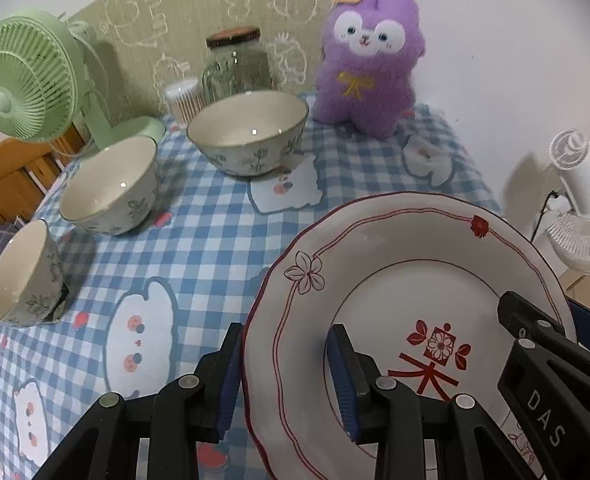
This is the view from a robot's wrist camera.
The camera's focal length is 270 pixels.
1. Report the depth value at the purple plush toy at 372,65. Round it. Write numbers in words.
Twenty-seven centimetres
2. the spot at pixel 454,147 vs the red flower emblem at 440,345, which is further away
The spot at pixel 454,147
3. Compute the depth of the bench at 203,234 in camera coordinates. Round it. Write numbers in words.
Twenty-five centimetres
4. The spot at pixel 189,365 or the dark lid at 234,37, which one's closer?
The spot at pixel 189,365
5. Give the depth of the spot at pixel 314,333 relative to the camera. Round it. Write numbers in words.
Twelve centimetres
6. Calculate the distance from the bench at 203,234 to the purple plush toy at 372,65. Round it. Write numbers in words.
Twenty-seven centimetres
